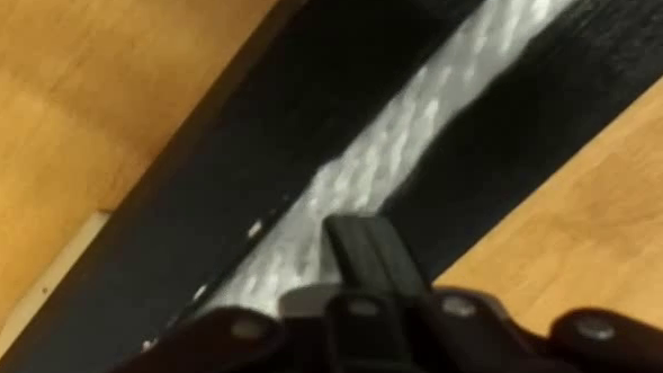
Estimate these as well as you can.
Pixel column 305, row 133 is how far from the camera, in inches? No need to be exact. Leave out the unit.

6

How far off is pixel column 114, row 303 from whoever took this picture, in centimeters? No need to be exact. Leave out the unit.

18

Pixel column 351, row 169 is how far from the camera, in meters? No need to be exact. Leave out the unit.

0.17

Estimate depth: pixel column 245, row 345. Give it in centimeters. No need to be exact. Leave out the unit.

12

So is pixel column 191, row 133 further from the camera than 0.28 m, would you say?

No

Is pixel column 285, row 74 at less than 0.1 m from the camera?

No

